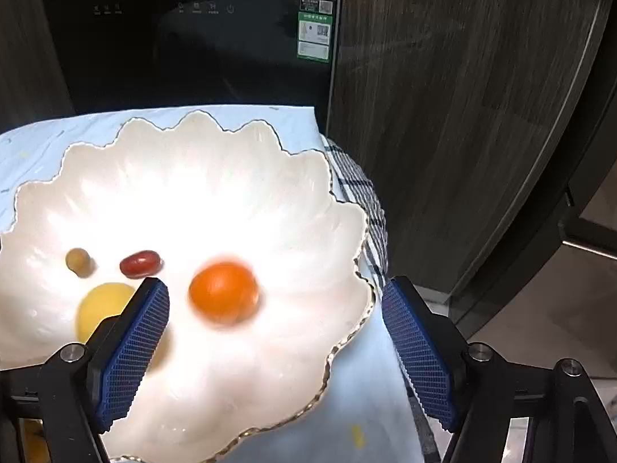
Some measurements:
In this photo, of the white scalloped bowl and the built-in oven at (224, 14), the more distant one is the built-in oven.
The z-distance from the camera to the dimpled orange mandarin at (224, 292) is 0.214 m.
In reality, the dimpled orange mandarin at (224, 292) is 0.044 m wide.
